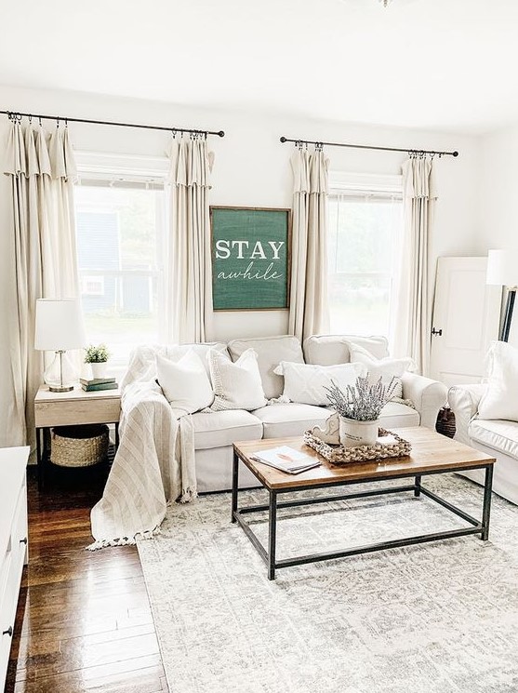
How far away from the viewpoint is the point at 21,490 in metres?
2.49

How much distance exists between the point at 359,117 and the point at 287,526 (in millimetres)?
3231

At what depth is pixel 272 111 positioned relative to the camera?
435 cm

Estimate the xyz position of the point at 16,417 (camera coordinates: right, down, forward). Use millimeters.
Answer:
(-1719, 501, 4016)

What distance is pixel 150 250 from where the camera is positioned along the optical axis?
4.51 metres

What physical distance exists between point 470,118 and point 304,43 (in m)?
2.10

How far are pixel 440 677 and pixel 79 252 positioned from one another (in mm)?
3602

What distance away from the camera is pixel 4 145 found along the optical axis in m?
3.90

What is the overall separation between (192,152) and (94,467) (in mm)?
2427

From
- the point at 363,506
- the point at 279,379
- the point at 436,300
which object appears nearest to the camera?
the point at 363,506

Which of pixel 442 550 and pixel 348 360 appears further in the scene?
pixel 348 360

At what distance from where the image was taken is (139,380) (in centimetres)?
388

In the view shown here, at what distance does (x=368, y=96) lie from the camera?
4.02 meters

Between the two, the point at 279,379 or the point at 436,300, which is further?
the point at 436,300

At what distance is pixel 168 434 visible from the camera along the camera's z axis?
3.42 metres

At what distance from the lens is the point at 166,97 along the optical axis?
13.4 ft

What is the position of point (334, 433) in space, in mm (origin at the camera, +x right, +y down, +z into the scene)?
(415, 476, 3123)

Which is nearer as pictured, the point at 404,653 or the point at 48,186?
the point at 404,653

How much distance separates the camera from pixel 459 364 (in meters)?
5.14

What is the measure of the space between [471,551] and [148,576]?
1.66 m

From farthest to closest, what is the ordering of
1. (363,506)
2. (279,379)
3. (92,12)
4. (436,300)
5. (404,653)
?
(436,300) → (279,379) → (363,506) → (92,12) → (404,653)

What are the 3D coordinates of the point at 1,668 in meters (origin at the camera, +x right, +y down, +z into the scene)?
(-0.81, 1.01, 1.78)

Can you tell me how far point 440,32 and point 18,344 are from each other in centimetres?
328
